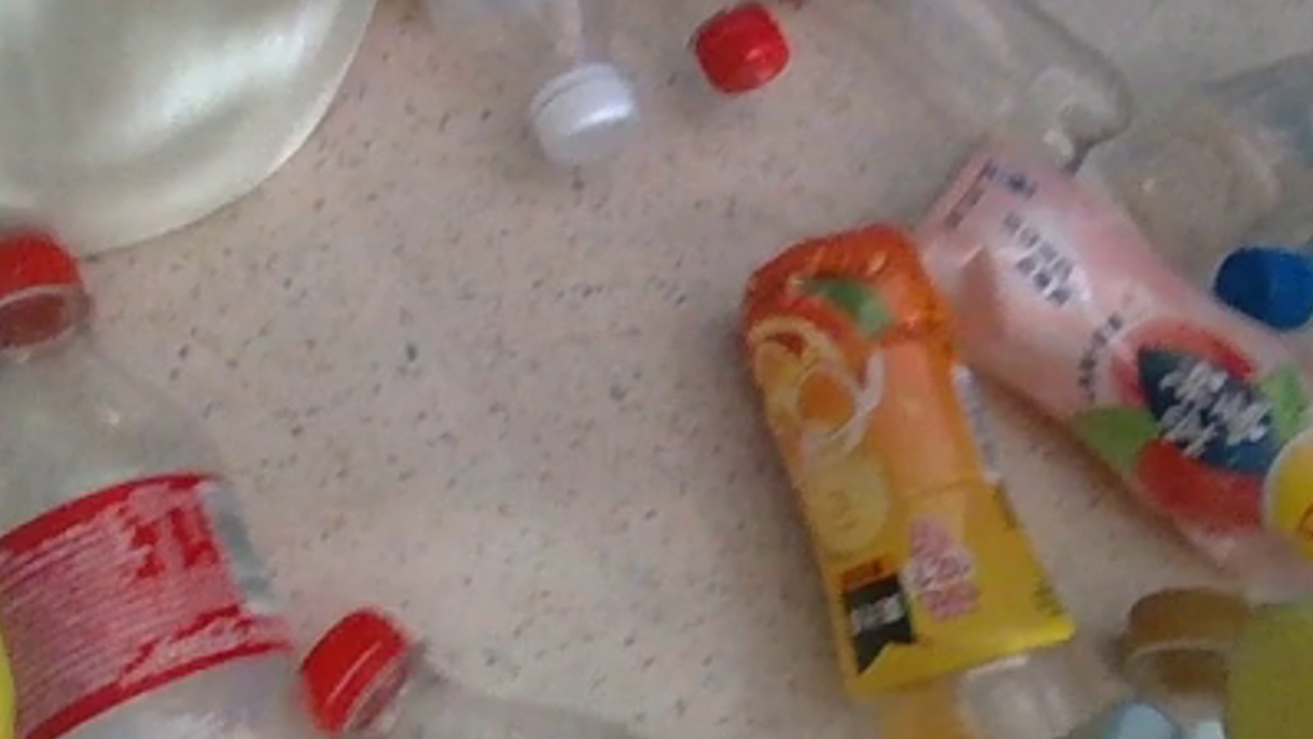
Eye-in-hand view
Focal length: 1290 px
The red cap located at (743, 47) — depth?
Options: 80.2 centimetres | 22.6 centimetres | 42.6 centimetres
42.6 centimetres
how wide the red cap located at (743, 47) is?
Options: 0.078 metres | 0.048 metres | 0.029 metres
0.029 metres
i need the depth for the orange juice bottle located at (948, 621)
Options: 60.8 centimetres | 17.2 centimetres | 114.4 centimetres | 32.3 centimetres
32.3 centimetres
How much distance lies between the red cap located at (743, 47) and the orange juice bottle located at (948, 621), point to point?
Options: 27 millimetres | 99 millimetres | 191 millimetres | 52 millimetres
191 millimetres
